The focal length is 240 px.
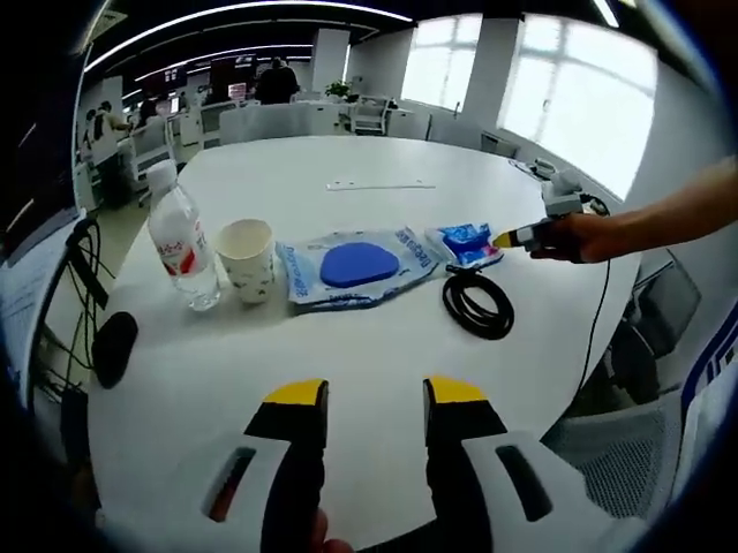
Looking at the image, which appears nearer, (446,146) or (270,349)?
(270,349)

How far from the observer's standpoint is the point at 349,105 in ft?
8.715

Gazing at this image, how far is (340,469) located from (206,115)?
2.683m

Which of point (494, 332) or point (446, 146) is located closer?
point (494, 332)

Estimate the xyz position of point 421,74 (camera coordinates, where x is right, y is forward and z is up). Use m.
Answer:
(0.772, 3.058, 3.403)

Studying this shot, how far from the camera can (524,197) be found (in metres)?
0.745

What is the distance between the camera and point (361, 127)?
9.505 feet

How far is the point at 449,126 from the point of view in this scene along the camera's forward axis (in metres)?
1.448

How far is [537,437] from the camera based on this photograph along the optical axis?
17.6cm

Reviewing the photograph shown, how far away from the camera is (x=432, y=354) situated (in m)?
0.249

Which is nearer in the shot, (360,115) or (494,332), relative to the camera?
(494,332)

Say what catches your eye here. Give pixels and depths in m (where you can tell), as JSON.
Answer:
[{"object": "black coiled cable", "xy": [479, 303]}, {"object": "clear water bottle", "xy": [183, 240]}, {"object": "paper cup", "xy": [249, 259], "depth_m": 0.207}, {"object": "small blue packet", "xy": [466, 243], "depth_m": 0.387}, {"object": "white round table", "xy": [381, 173], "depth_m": 0.628}]

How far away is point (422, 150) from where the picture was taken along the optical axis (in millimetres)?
948

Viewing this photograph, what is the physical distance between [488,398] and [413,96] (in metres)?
4.595

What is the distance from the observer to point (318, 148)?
767mm

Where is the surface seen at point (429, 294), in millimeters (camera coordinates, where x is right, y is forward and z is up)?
(70, 316, -27)

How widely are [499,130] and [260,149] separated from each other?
2730 mm

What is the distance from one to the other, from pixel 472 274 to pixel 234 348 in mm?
322
